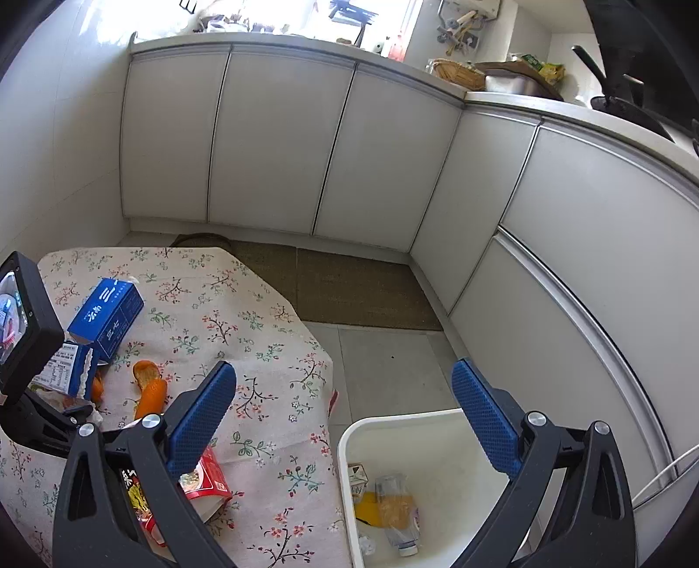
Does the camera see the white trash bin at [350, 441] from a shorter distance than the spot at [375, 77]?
yes
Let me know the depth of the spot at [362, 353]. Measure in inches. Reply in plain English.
It's 27.6 inches away.
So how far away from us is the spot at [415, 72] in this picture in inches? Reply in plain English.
Roughly 24.8 inches from the viewpoint.
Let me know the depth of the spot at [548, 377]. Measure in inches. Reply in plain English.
About 15.8 inches.
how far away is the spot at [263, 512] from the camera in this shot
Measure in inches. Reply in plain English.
About 6.6 inches from the camera.
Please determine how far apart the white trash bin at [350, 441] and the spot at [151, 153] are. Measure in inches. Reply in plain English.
Roughly 39.9 inches.
